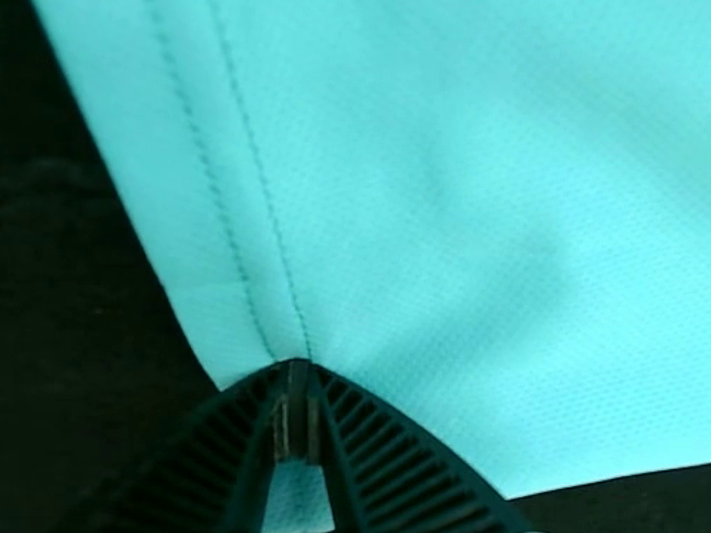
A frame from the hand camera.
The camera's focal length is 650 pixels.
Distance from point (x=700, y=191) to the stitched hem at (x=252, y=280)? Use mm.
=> 88
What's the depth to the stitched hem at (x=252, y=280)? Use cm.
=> 12.1
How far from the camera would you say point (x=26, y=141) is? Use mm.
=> 111
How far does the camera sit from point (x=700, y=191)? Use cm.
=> 12.6
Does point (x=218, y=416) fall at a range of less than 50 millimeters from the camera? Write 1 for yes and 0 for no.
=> 0
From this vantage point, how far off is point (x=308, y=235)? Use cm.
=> 11.9
